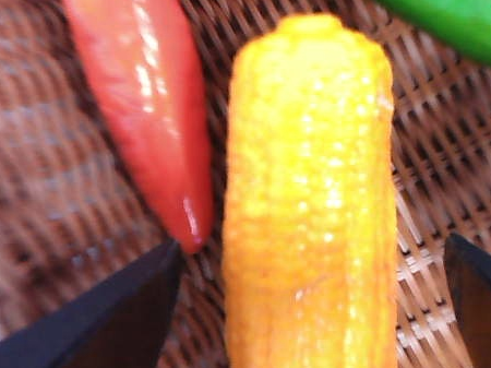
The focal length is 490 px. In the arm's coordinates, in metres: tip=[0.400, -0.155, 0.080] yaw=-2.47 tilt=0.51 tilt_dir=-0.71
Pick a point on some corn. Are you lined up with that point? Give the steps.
Corn: pixel (309, 207)
Spot straight below the gripper: (318, 249)
Gap right in the image ≈ -0.001 m
Gap up in the image ≈ 0.010 m
Image right, in the arm's axes = (cos(yaw), sin(yaw)) = (cos(-2.47), sin(-2.47)) = (-0.783, -0.622)
Image up, in the arm's axes = (-sin(yaw), cos(yaw)) = (0.622, -0.783)
Move = gap right · image right + gap up · image up = -0.001 · (-0.783, -0.622) + 0.010 · (0.622, -0.783) = (0.007, -0.007) m
Goal = tip + move = (0.400, -0.155) + (0.007, -0.007) = (0.407, -0.162) m
Length of the move = √(0.007² + (-0.007)²) = 0.010 m
Lined up (within 0.02 m)? 0.010 < 0.02, so yes
